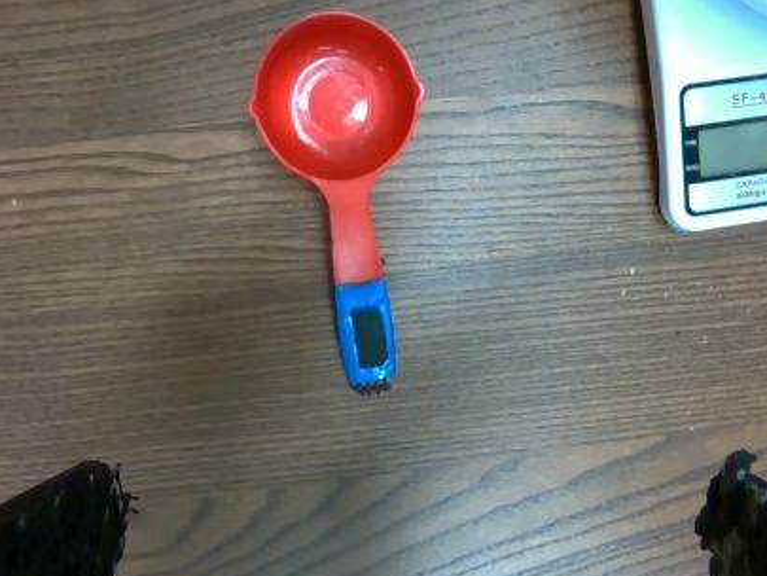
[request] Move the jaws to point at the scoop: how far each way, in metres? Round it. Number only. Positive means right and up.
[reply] (-0.04, 0.03)
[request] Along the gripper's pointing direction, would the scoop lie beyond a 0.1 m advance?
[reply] yes
